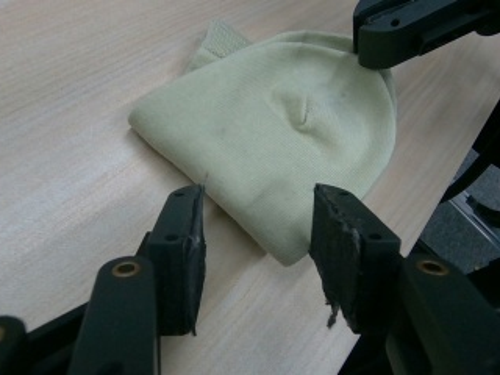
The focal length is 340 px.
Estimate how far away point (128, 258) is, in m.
0.07
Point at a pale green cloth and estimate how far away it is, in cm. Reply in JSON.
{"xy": [271, 122], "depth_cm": 13.2}
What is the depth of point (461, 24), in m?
0.12
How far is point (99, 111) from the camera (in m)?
0.13
